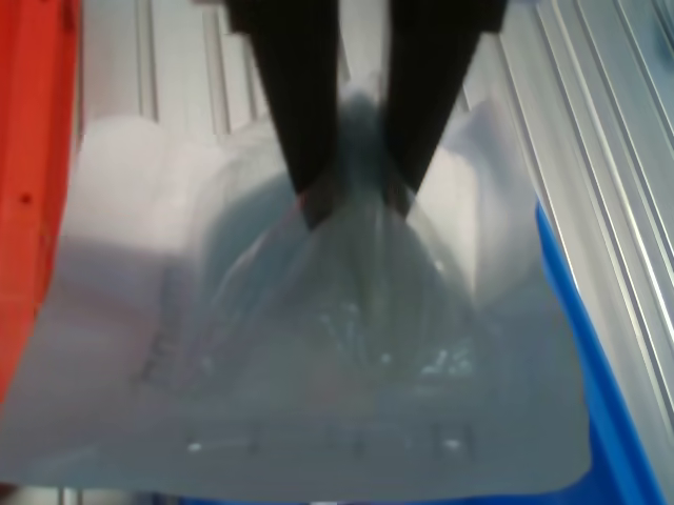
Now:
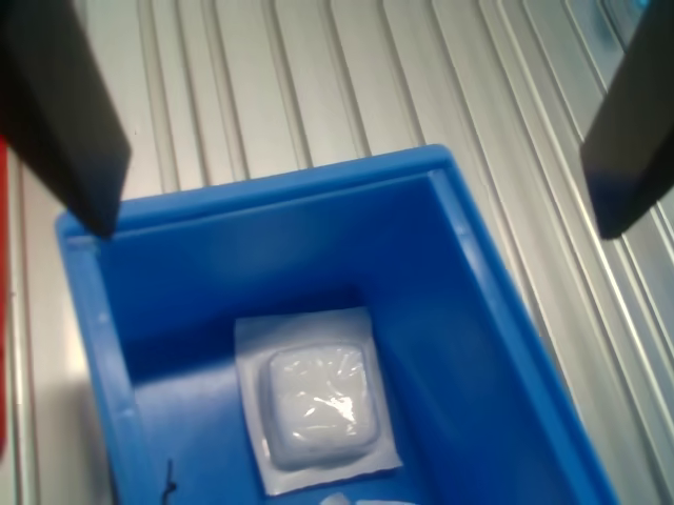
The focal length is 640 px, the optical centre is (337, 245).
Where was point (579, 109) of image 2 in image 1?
[638, 134]
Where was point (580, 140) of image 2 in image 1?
[639, 165]
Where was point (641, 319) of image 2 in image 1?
out of view
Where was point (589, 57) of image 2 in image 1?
[649, 80]
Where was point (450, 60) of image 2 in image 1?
[509, 77]
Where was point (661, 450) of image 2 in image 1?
out of view
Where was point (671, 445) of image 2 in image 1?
out of view
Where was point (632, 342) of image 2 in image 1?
out of view
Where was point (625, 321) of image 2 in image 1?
out of view
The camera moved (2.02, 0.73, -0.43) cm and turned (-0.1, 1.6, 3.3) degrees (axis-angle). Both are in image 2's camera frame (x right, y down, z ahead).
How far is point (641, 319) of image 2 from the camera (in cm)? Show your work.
Match in image 1: out of view, so can't triangulate
Estimated depth ≈ 40.8 cm
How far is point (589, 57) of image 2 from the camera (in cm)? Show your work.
Match in image 1: (649, 80)
Lens distortion: small
Without the rotation = (649, 80) rotated by (0.1, -1.6, -3.3) degrees = (617, 64)
Disparity in x = 617 - 589 = 28 px
Pixels from centre = 617 - 337 = 280 px
Depth = (focal length × move right - pixels from centre × move ahead) / disparity = (640 × 2.02 - 280 × (-0.43)) / 28 = (1292.8 - (-120.4)) / 28 = 1413.2 / 28 = 50.5 cm
